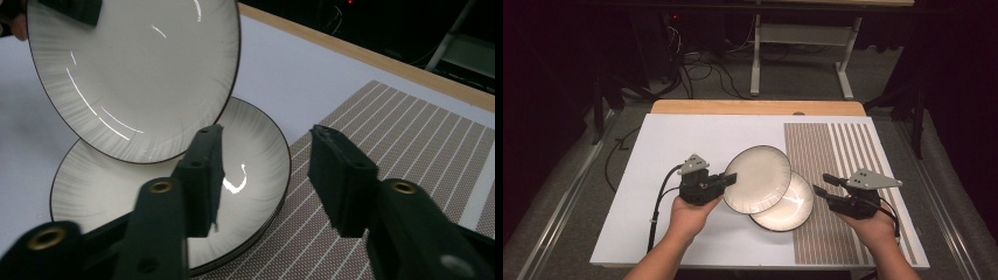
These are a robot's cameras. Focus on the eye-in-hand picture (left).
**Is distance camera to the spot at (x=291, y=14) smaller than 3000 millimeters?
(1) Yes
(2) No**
(1)

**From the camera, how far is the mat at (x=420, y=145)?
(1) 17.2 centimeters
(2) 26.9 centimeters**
(2)

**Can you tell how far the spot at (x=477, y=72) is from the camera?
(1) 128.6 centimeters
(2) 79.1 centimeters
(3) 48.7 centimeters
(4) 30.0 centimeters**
(1)

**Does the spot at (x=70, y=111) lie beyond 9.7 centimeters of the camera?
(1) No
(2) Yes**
(2)

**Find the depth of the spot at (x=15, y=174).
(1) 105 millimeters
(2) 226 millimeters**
(2)

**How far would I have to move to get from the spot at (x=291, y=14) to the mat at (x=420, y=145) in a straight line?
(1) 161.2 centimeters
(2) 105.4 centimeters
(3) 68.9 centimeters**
(1)

